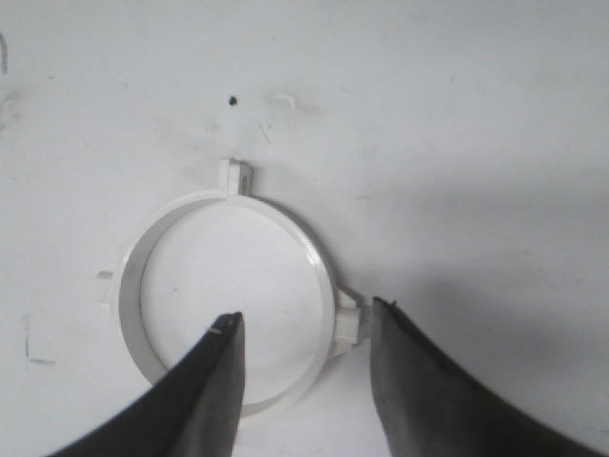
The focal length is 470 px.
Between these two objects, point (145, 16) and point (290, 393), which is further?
point (145, 16)

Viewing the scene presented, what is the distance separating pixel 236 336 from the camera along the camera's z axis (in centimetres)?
10.2

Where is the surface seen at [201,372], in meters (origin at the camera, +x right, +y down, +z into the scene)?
(-0.018, 0.028, 0.084)

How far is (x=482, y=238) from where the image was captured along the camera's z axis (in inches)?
9.01

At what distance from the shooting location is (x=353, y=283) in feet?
0.790

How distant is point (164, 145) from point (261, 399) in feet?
0.484

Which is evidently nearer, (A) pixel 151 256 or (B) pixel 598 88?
(B) pixel 598 88

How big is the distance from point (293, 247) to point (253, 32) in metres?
0.115

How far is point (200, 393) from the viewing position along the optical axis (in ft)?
0.256

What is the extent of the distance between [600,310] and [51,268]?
0.949 ft

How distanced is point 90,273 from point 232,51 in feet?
0.484

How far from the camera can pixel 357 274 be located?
24.0 centimetres

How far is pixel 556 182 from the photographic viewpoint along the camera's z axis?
22.2cm

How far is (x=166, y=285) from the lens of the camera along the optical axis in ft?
0.850

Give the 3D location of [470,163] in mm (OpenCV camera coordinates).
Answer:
(82, -26, 229)

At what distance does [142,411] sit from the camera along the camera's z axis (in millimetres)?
73

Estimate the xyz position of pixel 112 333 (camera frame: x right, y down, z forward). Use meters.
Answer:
(-0.107, 0.065, 0.266)

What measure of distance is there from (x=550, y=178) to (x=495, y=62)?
2.41 inches

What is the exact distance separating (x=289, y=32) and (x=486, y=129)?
111 millimetres

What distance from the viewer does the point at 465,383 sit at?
0.258 feet

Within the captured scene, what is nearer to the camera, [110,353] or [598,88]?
[598,88]
